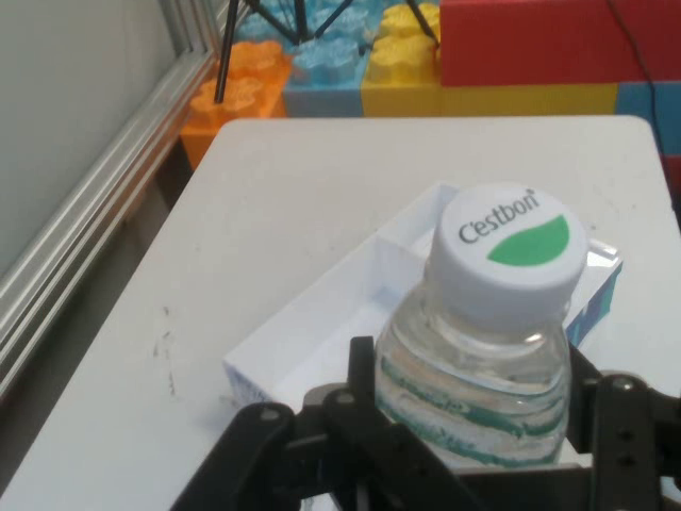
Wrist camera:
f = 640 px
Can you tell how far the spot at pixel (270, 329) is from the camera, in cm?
56cm.

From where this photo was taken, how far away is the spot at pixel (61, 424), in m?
0.59m.

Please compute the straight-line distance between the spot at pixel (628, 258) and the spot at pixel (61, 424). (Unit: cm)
58cm.

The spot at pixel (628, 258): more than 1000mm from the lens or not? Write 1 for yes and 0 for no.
0

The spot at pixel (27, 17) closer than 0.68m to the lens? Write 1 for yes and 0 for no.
0

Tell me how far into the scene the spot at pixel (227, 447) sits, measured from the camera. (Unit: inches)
5in.

